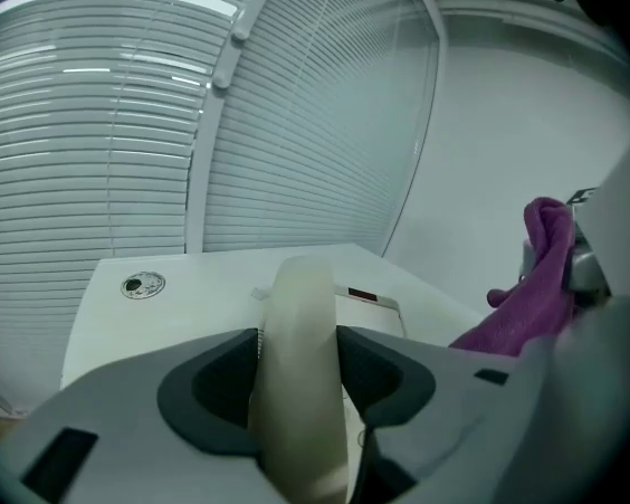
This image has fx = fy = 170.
Q: Where along the depth axis is the point at 244,303, counting from the camera? Measure in centimeters.
A: 23.0
Q: Relative to the camera, is the white upright mullion located at 203,151 farther off than the handset located at 298,386? (yes/no)
A: yes
Q: What distance is the point at 182,193 from the camera at? Measure in centimeters.
A: 25.1
Q: Does the camera see the point at 283,145 at a greater distance than the point at 399,220? (yes/no)
A: no
Q: Tell me how far into the scene the point at 323,333 sits, measured from the camera. Measure in centimeters.
A: 9.3
Q: From this vantage point, how far off is the point at 366,198? Measure in centimeters.
A: 69.4
Q: How much distance lies between the point at 182,193 and the white upright mullion located at 203,151, point to point? Measure in centimeters.
A: 8.9
Q: Tell me how far into the scene the point at 326,365 sits, measured from the camera. Measure in centimeters.
A: 8.2
